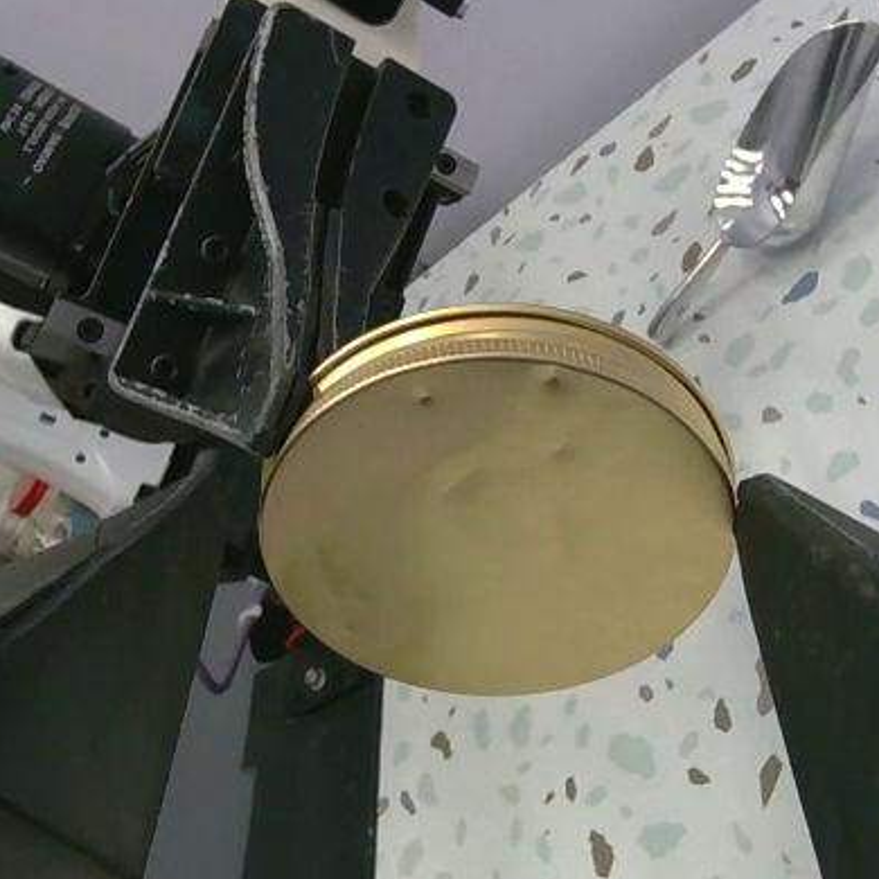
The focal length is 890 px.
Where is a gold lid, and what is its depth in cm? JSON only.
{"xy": [499, 503], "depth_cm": 14.2}
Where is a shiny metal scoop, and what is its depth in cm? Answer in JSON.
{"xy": [774, 183], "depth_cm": 42.8}
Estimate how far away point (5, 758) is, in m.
0.08
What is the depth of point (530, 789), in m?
0.40
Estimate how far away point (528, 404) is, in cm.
13.2
